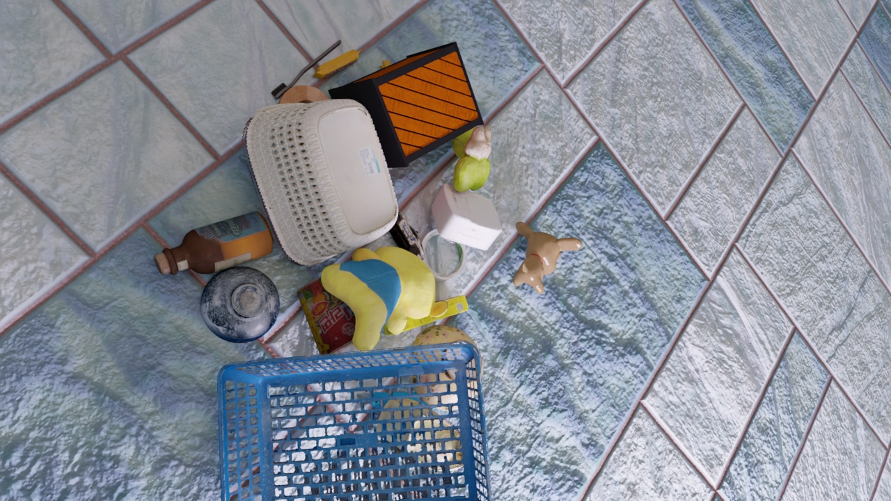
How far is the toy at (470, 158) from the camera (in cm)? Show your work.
Edge pixels: (475, 127), (475, 190)
True span ≈ 10.9 cm
Span in pixels = 190 − 127 = 63 px
Focal length ≈ 640 px
Depth = focal length × true span ÷ span in pixels = 640 × 10.9 ÷ 63 = 110.7 cm
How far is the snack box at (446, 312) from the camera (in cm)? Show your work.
Edge pixels: (383, 329), (467, 301)
True span ≈ 14.9 cm
Span in pixels = √((467 − 383)² + (329 − 301)²) = 89 px
Depth = focal length × true span ÷ span in pixels = 640 × 14.9 ÷ 89 = 107.1 cm
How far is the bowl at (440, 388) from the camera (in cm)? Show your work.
Edge pixels: (442, 324), (442, 414)
True span ≈ 14.9 cm
Span in pixels = 414 − 324 = 90 px
Depth = focal length × true span ÷ span in pixels = 640 × 14.9 ÷ 90 = 106.0 cm
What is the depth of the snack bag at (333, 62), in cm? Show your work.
Edge pixels: (313, 76), (359, 53)
True span ≈ 8.7 cm
Span in pixels = √((359 − 313)² + (76 − 53)²) = 51 px
Depth = focal length × true span ÷ span in pixels = 640 × 8.7 ÷ 51 = 109.2 cm
